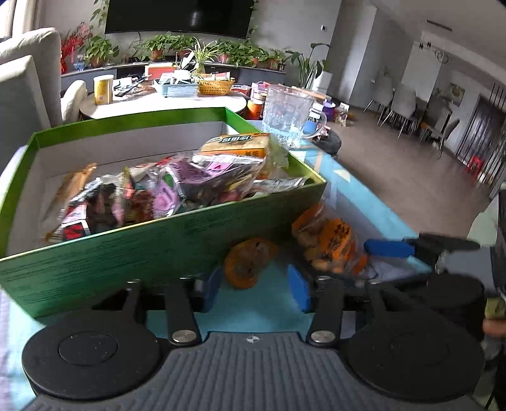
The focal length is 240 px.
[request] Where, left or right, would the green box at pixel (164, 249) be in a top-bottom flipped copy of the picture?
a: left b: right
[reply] a
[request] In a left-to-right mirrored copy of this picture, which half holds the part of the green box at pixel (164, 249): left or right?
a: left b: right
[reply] b
